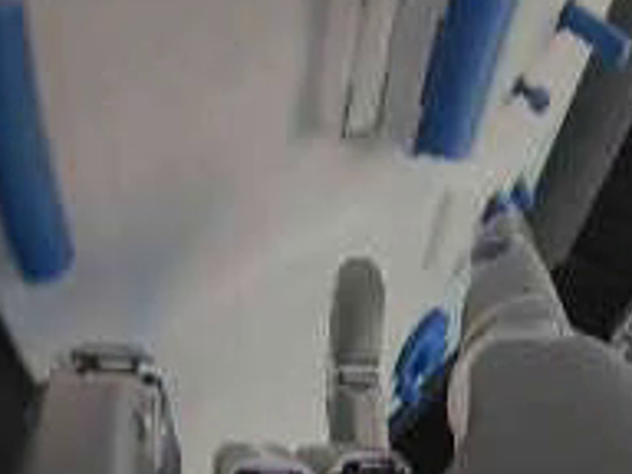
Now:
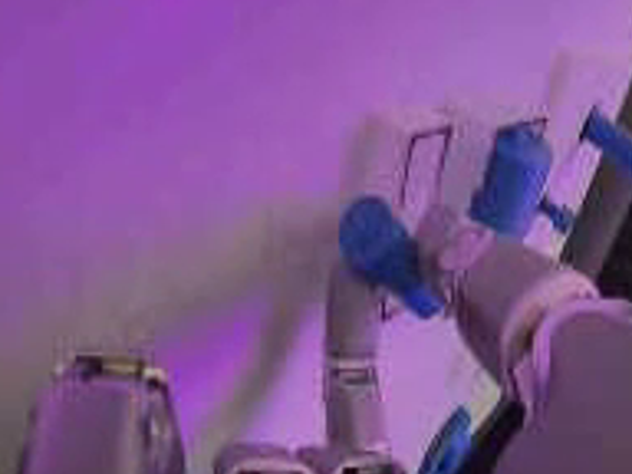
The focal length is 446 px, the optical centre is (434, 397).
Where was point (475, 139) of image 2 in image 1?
out of view
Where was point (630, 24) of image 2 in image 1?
out of view
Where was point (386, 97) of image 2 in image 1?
out of view
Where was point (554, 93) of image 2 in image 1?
out of view
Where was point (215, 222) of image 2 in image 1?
out of view
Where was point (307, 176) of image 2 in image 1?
out of view
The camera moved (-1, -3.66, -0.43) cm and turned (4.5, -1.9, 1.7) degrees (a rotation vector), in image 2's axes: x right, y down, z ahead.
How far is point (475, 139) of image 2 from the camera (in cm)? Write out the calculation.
Same point in image 1: out of view, so can't triangulate
Estimated depth ≈ 12.8 cm
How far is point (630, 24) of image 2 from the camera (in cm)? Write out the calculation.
Same point in image 1: out of view, so can't triangulate
Estimated depth ≈ 22.0 cm
